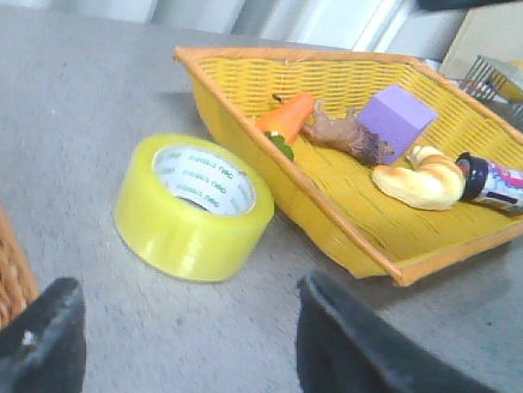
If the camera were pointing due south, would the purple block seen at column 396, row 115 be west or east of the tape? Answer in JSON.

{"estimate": "west"}

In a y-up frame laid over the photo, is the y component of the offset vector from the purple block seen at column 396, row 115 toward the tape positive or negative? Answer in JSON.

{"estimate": "negative"}

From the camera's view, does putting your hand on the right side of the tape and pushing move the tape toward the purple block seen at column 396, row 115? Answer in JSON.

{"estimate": "no"}

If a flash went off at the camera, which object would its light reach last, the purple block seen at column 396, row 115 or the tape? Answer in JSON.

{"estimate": "the purple block"}

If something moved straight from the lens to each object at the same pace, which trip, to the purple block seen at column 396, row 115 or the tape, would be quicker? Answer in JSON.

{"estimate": "the tape"}

